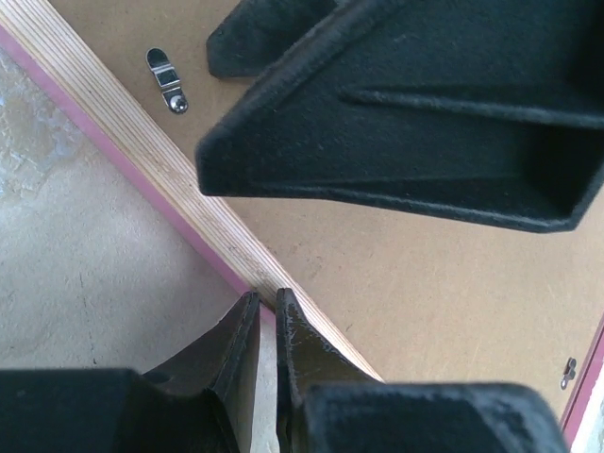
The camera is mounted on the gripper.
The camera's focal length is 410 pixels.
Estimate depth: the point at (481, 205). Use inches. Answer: About 3.4 inches from the camera.
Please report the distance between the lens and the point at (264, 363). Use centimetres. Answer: I'd estimate 16.7 centimetres.
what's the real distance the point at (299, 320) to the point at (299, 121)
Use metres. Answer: My estimate is 0.056 metres.
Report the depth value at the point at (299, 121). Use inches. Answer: Maybe 3.1 inches.
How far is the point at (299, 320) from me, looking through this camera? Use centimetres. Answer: Approximately 11.1 centimetres.
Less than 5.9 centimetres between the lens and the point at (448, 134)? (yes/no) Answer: no
